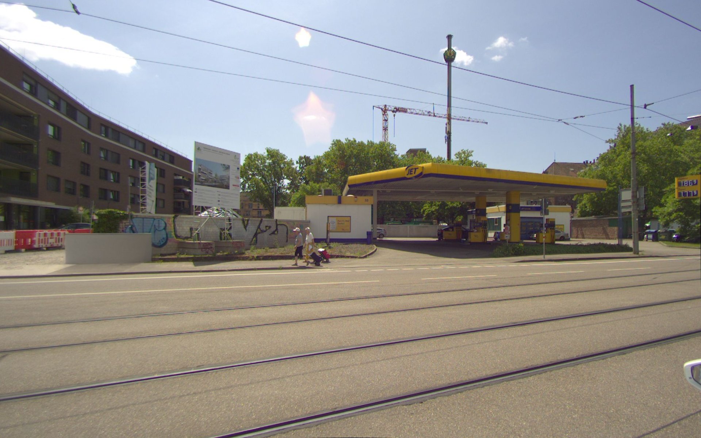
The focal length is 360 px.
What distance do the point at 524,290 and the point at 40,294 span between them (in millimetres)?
10732

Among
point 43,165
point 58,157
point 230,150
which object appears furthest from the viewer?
point 58,157

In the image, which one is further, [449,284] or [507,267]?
[507,267]

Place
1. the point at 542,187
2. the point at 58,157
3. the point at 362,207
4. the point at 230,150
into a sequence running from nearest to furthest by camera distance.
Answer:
the point at 230,150 < the point at 362,207 < the point at 542,187 < the point at 58,157

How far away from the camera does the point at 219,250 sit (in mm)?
17927

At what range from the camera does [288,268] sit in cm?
1332

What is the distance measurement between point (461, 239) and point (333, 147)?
145 ft

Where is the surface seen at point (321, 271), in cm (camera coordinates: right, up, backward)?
(-105, -161, -1200)

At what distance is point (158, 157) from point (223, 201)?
61.8 meters

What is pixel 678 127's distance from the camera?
5878 centimetres

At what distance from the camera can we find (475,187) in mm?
32439

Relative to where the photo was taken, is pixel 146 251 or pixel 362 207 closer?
pixel 146 251

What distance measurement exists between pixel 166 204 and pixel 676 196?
270 ft

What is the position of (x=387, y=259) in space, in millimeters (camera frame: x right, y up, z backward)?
(1671, -1784, -17536)

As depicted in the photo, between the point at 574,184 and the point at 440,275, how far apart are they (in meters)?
24.0

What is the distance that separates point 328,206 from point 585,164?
55.6 meters

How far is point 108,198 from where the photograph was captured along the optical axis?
55.3m

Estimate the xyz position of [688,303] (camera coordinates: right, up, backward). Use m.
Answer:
(6.73, -1.58, -7.21)

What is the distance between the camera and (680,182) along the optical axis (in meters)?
35.5

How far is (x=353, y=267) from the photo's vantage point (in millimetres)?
13658

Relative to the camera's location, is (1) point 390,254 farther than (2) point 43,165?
No

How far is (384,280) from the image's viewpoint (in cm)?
994

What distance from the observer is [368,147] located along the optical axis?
68954mm
